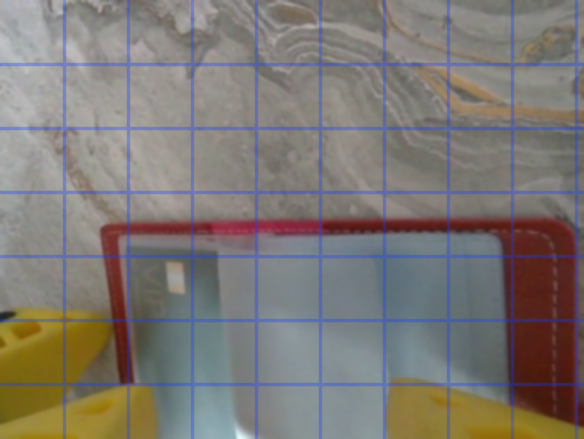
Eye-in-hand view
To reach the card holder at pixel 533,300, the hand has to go right.
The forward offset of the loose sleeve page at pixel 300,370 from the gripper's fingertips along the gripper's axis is 3.1 centimeters.
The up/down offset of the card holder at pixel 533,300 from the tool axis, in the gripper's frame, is 1.6 centimeters up.
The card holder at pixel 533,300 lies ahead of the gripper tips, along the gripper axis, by 1.3 centimeters.
